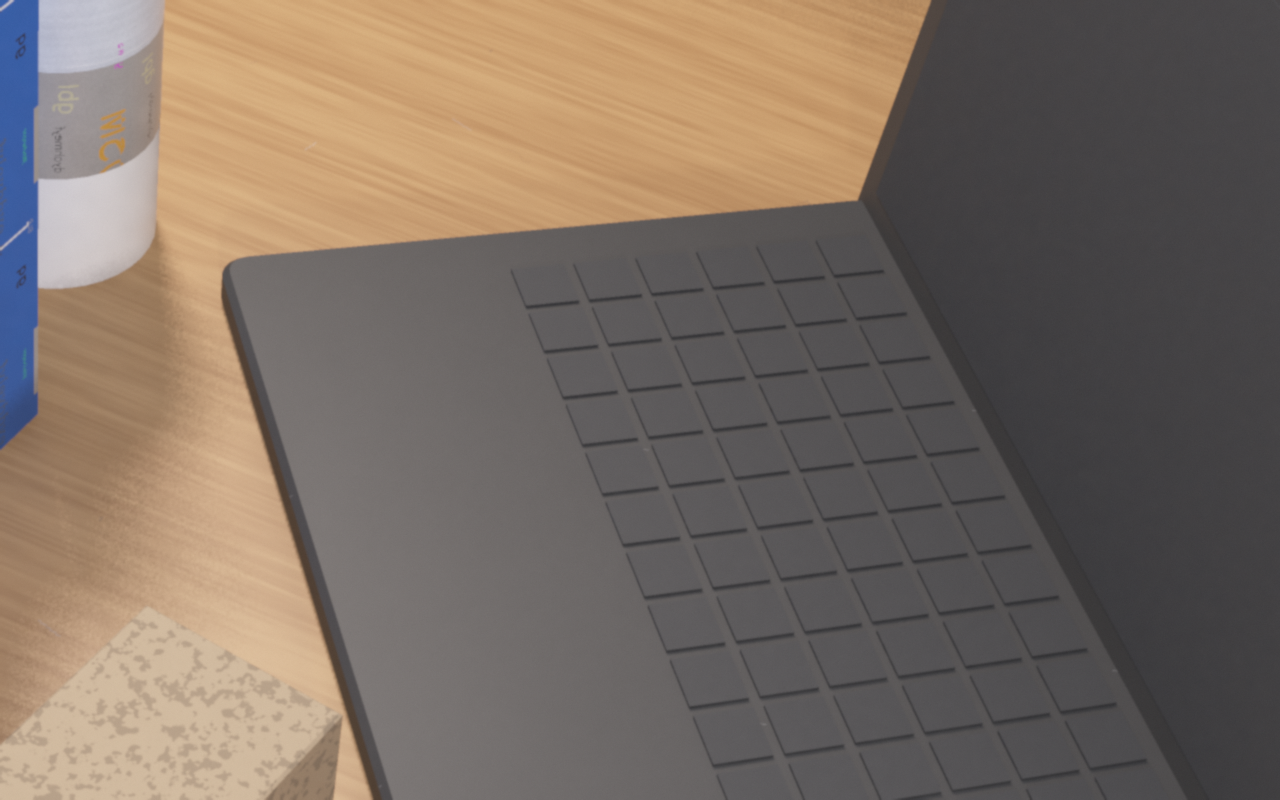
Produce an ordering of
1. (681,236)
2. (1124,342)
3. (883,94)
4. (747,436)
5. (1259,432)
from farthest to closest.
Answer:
(883,94) > (681,236) > (747,436) > (1124,342) > (1259,432)

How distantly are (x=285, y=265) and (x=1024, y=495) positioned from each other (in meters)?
0.219

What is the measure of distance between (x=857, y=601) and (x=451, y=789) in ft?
0.420

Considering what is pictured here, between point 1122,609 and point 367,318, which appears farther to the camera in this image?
point 367,318

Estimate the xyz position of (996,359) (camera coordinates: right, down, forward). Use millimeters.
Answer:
(100, -11, 822)

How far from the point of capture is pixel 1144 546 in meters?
0.754

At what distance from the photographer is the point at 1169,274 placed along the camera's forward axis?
0.739 metres

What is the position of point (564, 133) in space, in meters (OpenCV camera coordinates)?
(-0.024, -0.083, 0.921)

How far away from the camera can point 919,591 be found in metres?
0.780

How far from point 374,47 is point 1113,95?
0.275 m

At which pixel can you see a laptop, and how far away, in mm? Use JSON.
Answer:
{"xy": [827, 453], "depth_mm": 812}

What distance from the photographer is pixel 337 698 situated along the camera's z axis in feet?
2.429

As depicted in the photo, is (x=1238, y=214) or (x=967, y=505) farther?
(x=967, y=505)

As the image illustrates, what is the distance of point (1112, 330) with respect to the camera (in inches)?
30.12

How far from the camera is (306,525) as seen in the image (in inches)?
30.17

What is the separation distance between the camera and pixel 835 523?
2.605 feet

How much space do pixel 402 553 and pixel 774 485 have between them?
4.17 inches

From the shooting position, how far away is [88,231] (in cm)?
82.5
